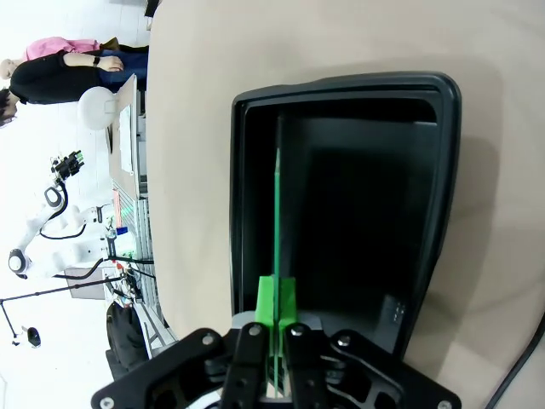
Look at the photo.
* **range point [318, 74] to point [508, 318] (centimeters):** 16.0
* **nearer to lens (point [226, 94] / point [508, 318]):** point [508, 318]
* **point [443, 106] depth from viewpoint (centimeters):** 8.5
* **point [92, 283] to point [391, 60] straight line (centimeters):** 237.7
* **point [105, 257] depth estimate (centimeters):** 140.3
